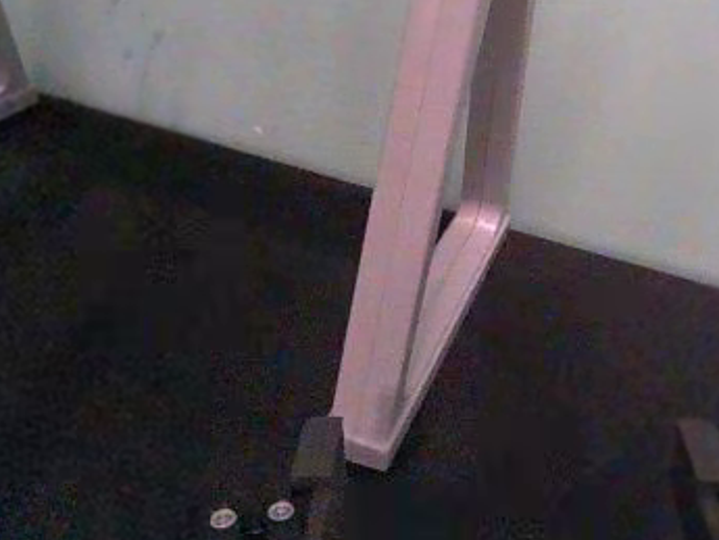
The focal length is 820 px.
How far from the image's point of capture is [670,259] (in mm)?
397

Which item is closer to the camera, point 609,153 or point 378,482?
point 378,482

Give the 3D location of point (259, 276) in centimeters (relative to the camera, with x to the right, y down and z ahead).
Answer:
(-4.3, 0.2, 37.7)

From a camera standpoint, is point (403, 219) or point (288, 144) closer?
point (403, 219)

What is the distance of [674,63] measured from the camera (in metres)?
0.348

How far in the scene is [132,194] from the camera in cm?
42.3

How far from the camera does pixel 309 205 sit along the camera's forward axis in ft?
1.401

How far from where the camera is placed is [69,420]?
1.013 ft

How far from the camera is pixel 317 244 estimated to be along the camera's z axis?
399 mm

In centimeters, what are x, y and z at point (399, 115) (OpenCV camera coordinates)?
(1.2, -4.8, 25.1)

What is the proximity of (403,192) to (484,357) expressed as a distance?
10.8cm

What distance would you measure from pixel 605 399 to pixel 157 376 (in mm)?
173

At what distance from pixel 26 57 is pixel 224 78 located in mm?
132

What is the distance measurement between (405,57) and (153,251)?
0.188 metres

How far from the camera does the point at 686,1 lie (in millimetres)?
332

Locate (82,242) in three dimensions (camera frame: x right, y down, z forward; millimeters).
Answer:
(-123, -13, 389)

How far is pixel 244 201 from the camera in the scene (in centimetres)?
42.5

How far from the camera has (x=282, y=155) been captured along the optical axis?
466mm

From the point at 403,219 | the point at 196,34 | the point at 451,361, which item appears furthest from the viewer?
the point at 196,34

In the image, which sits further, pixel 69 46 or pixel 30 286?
pixel 69 46

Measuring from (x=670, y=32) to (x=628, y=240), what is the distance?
0.356 ft

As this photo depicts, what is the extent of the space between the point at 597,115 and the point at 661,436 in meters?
0.151

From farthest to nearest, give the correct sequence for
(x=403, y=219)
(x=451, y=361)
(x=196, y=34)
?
(x=196, y=34) > (x=451, y=361) > (x=403, y=219)
